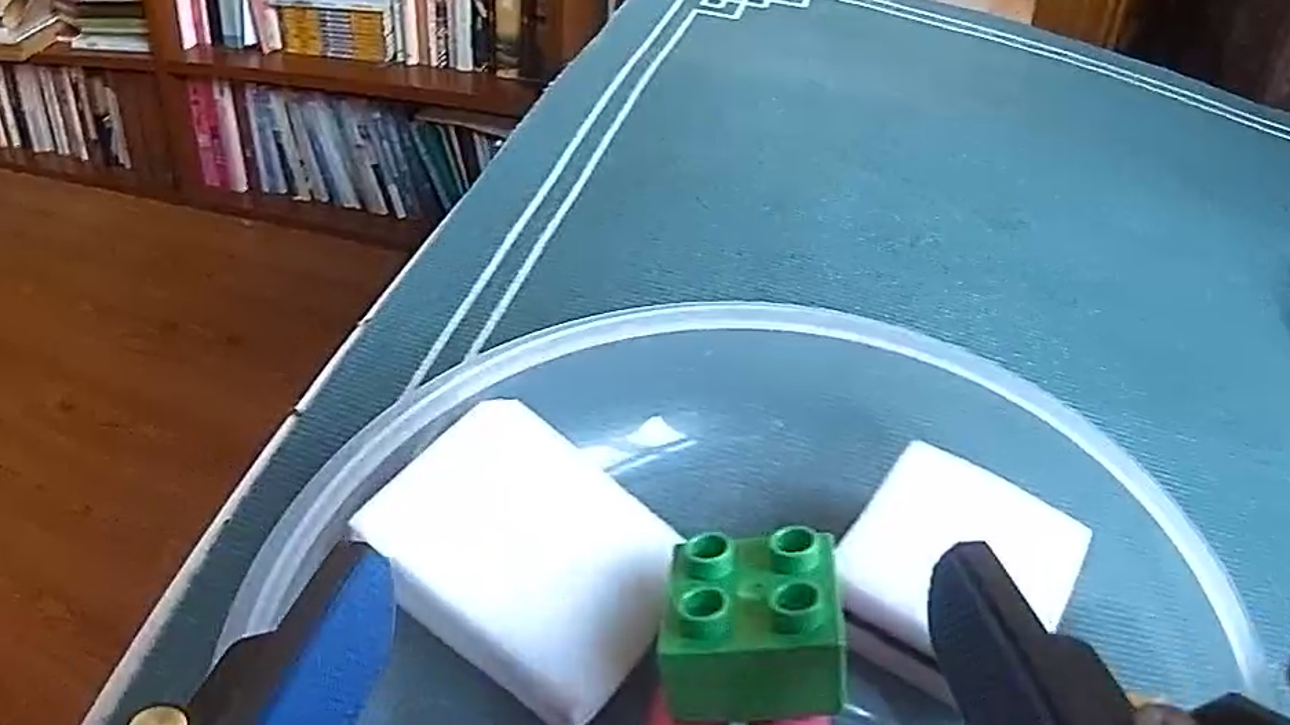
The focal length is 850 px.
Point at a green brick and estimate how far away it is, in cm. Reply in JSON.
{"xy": [755, 609], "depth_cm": 13.7}
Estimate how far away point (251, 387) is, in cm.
114.2
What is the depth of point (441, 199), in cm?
139.0
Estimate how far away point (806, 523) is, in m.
0.207
